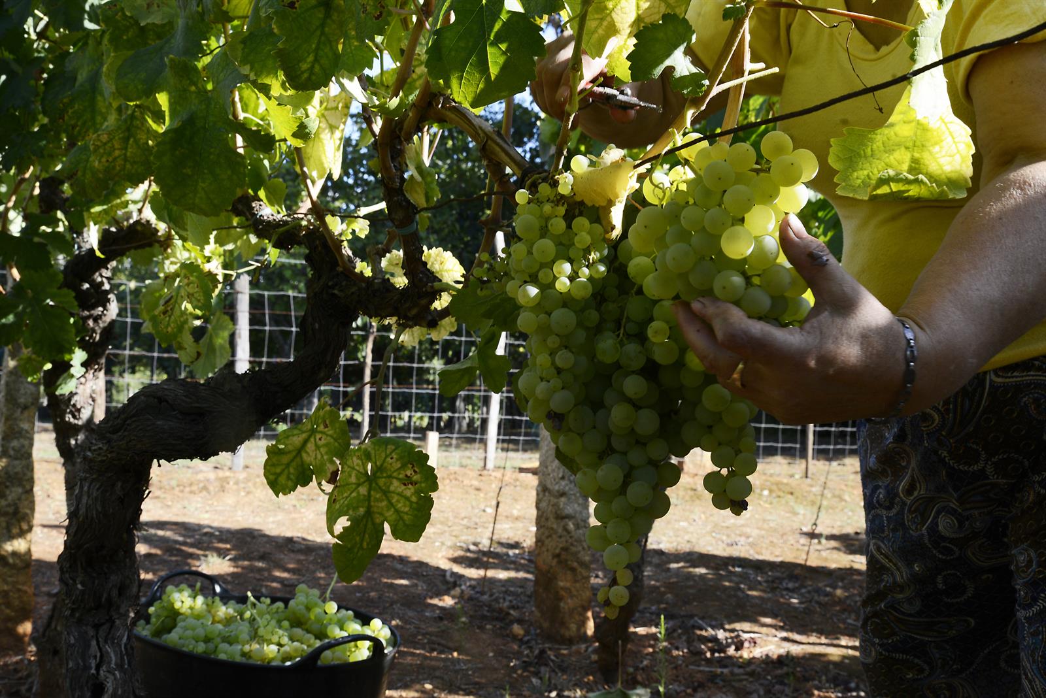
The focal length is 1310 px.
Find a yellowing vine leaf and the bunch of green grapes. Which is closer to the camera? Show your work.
Yellowing vine leaf: pixel (379, 500), depth ≈ 120.6 cm
Bunch of green grapes: pixel (636, 332), depth ≈ 90.8 cm
Comparison: 90.8 < 120.6
Closer to the camera: bunch of green grapes
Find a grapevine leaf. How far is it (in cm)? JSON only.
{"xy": [197, 148], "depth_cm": 105.5}
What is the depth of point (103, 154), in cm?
118.7
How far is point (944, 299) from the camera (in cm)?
82.7
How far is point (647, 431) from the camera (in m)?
0.89
